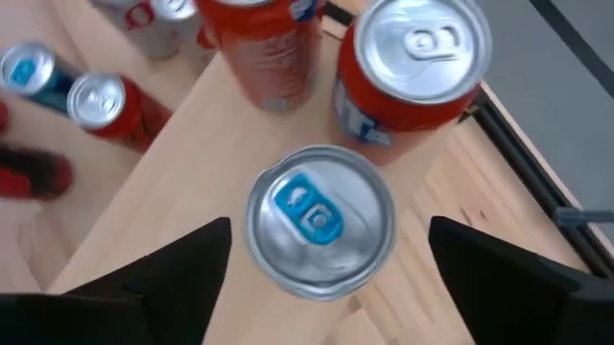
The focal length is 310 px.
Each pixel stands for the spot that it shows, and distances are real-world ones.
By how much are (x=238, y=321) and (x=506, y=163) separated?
35.8 cm

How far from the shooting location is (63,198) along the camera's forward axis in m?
0.395

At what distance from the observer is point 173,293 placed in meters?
0.069

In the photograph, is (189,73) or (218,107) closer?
(218,107)

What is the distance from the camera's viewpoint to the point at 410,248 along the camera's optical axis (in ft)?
1.227

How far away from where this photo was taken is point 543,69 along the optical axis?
1.291m

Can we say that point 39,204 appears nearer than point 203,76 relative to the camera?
No

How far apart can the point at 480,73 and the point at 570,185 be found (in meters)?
1.476

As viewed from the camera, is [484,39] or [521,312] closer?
[521,312]

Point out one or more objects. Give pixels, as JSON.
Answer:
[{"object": "silver can", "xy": [321, 228]}]

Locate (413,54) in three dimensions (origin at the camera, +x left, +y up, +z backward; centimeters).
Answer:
(-4.4, 4.8, -12.4)

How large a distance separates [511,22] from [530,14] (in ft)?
0.283

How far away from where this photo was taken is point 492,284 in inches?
3.02

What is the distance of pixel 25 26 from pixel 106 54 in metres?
0.125

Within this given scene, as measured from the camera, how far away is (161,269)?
0.221 feet

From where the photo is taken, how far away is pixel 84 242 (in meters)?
0.241

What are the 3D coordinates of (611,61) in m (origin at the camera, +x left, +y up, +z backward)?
(-1.273, 0.465, -1.280)

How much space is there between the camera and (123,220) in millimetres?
242
